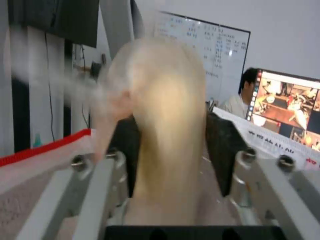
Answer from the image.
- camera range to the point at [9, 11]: 0.66 m.
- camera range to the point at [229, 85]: 2.91 m.
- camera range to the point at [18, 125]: 0.74 m.
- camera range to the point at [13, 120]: 0.72 m.
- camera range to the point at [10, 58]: 0.68 m.
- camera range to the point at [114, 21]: 1.52 m.
